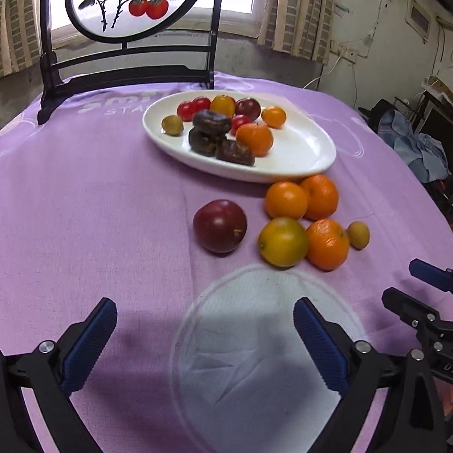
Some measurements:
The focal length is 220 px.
In a mirror-image copy of this photo, is the small yellow fruit near column 358, row 235 to the left or right of the green-orange citrus? Answer in JSON.

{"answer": "left"}

If columns are counted from the image's left edge, is the green-orange citrus's column number minus the small yellow fruit near column 358, row 235's positive or negative? Answer in JSON.

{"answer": "negative"}

